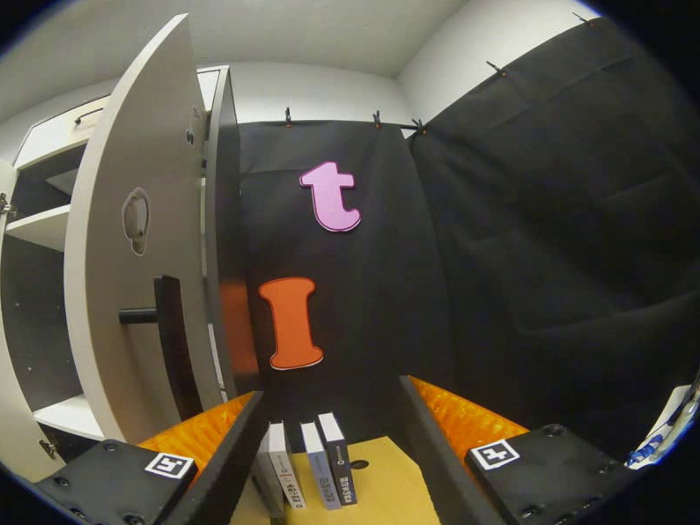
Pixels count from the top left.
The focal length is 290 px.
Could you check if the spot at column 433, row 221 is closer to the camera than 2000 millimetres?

yes

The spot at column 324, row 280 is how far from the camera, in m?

0.851 metres

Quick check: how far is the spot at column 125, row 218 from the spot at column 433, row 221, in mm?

944 millimetres

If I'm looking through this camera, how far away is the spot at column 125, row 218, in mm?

132 millimetres

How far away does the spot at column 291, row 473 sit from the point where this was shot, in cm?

42.5 centimetres

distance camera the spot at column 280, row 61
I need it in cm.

150.6 centimetres

